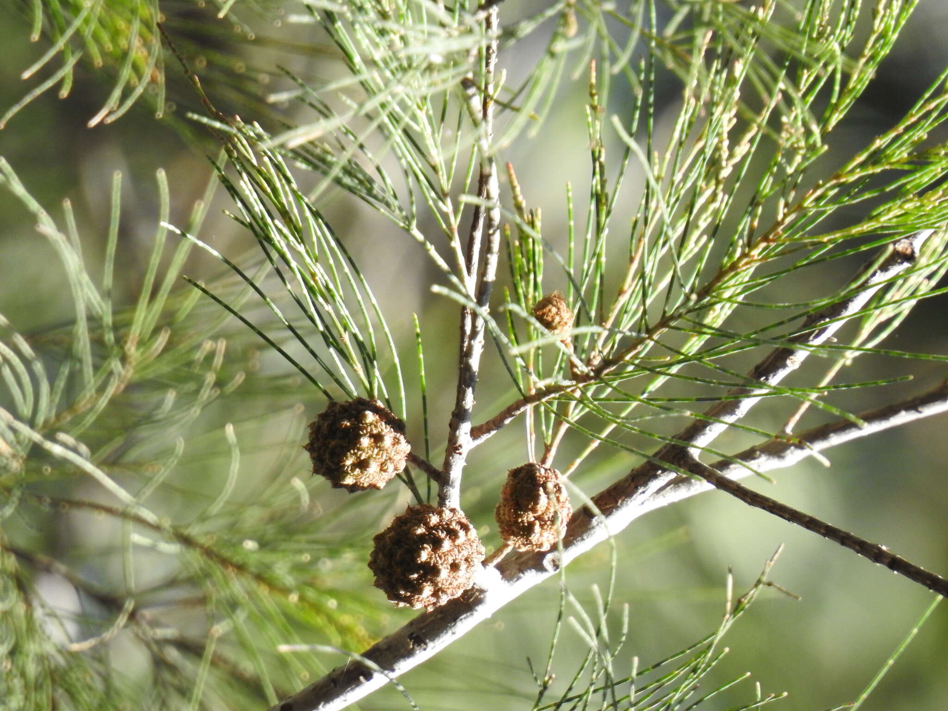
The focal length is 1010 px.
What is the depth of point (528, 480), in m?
0.133
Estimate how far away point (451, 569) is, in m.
0.127
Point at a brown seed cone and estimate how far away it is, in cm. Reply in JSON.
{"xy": [426, 557], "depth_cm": 12.6}
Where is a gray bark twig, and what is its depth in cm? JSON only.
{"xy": [483, 281], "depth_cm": 12.3}
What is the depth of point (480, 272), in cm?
12.6
